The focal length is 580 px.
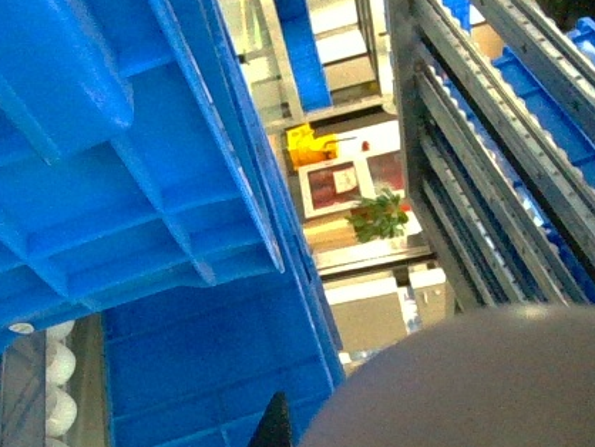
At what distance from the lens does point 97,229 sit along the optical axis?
18.5 centimetres

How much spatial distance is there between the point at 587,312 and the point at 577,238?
2.570 feet

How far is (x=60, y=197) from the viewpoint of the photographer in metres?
0.178

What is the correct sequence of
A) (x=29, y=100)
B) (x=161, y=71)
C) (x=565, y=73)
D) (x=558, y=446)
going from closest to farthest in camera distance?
(x=558, y=446) < (x=29, y=100) < (x=161, y=71) < (x=565, y=73)

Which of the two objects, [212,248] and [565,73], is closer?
[212,248]

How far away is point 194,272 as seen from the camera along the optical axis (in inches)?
8.95

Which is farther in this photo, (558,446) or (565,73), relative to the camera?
(565,73)

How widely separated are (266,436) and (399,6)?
1059mm

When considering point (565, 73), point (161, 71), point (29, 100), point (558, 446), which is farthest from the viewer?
point (565, 73)

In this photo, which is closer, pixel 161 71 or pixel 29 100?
pixel 29 100

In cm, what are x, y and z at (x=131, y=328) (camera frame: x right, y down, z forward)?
(-14.3, 9.0, 48.1)

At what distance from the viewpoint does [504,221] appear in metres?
0.964

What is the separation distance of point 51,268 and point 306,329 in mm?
287

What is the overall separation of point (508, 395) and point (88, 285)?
0.581 ft

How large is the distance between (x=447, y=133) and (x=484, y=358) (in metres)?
1.065

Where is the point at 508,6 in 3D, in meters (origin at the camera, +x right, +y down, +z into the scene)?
(0.258, -0.265, 0.740)

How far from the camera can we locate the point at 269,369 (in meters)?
0.439

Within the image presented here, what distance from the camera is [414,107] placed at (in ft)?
3.905

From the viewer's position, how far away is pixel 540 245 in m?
0.918

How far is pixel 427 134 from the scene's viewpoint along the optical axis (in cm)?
121.7

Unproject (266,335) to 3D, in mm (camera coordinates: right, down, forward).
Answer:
(-25, 91, 458)

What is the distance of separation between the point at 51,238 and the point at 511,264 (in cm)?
93.8

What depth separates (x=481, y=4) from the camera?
2.668ft
